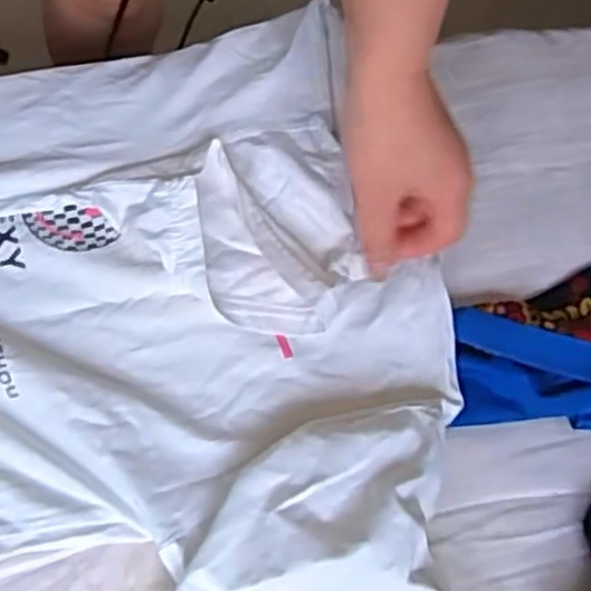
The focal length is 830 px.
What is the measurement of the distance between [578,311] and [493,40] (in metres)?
0.187

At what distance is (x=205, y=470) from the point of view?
452 mm

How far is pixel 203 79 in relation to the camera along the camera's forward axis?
519 millimetres

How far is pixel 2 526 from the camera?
428 millimetres

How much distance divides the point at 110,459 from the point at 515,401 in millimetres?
221

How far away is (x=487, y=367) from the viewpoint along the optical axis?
18.89 inches

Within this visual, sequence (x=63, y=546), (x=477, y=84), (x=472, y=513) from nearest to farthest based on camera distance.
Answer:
(x=63, y=546) → (x=472, y=513) → (x=477, y=84)

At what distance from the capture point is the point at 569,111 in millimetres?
547

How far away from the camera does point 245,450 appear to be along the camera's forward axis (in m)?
0.462

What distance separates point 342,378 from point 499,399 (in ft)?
0.277

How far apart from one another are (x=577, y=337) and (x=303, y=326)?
146mm

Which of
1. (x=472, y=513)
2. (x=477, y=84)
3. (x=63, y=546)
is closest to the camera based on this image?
(x=63, y=546)

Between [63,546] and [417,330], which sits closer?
[63,546]

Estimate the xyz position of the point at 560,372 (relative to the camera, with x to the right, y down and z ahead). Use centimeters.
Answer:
(13.8, 4.0, 48.0)

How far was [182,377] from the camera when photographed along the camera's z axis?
47.3 centimetres

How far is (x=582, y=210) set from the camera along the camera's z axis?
53.2 centimetres

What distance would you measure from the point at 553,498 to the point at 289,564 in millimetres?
157

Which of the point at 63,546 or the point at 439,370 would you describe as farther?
the point at 439,370

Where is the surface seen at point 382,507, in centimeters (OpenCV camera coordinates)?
(3.9, 10.1, 41.7)

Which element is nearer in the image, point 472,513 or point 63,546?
point 63,546

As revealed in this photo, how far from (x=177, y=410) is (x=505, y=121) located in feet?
0.903

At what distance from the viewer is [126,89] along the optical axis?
0.518 metres

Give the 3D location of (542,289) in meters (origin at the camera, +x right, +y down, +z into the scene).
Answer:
(0.140, -0.005, 0.517)
